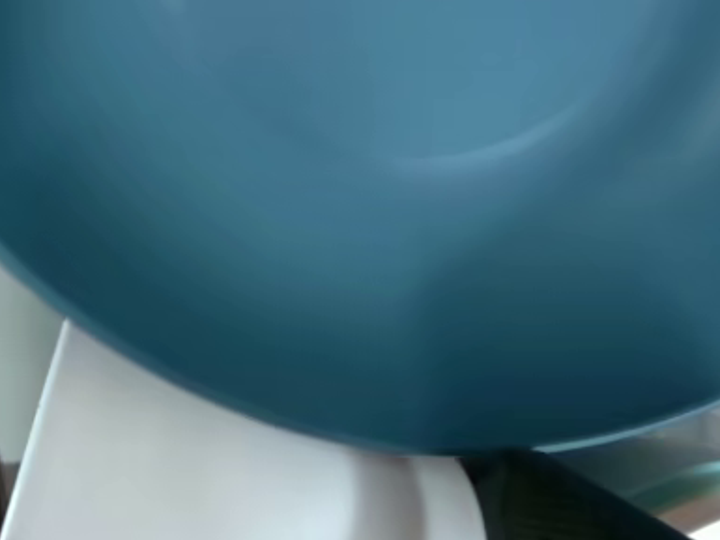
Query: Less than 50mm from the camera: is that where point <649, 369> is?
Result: No
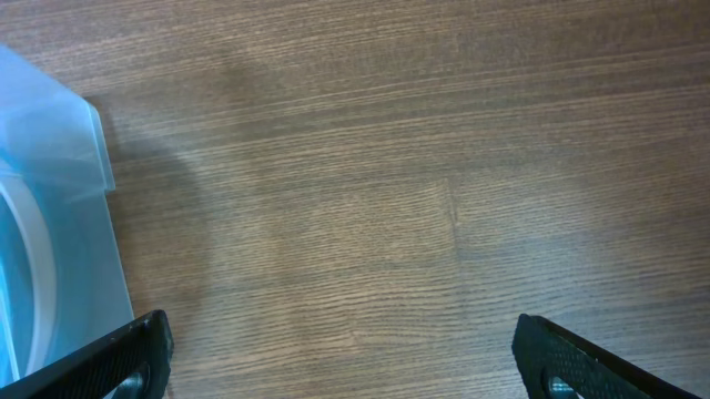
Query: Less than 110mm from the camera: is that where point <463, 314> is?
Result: No
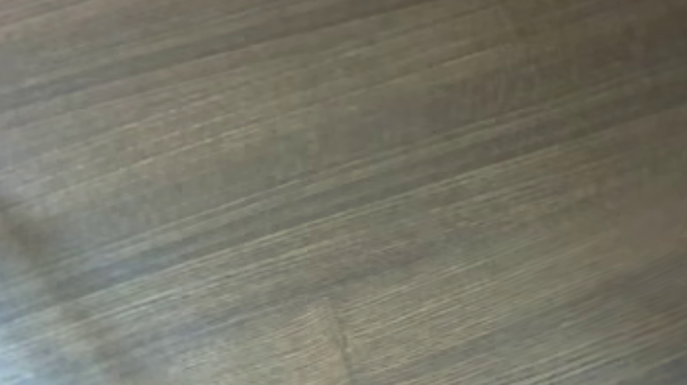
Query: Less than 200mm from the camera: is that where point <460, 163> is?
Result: No
